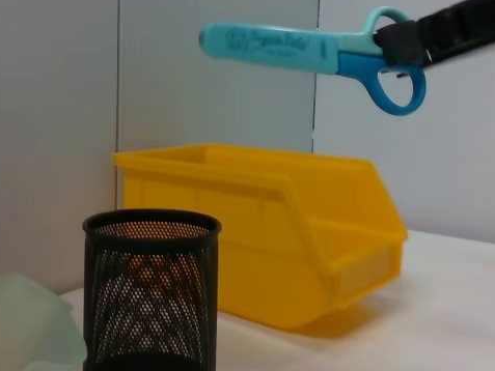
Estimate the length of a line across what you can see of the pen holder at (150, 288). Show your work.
Actual size: about 7.5 cm
Edges: (84, 289), (217, 289)
Apparent size = 217 - 84 = 133 px
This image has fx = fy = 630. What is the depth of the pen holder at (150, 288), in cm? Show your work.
Depth = focal length * actual size / apparent size = 630 * 7.5 / 133 = 35.5 cm
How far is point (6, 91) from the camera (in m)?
0.493
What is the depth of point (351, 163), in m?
0.557
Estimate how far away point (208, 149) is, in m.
0.663
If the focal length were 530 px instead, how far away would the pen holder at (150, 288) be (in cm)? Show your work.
Depth = focal length * actual size / apparent size = 530 * 7.5 / 133 = 29.9 cm
